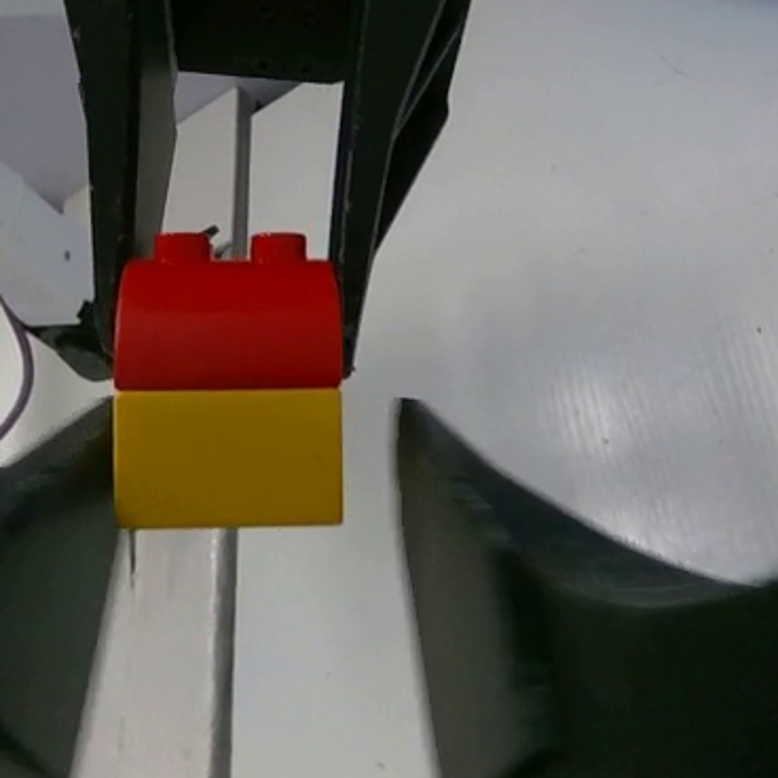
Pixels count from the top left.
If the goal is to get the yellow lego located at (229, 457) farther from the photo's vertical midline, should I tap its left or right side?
right
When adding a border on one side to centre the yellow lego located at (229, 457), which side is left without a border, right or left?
right
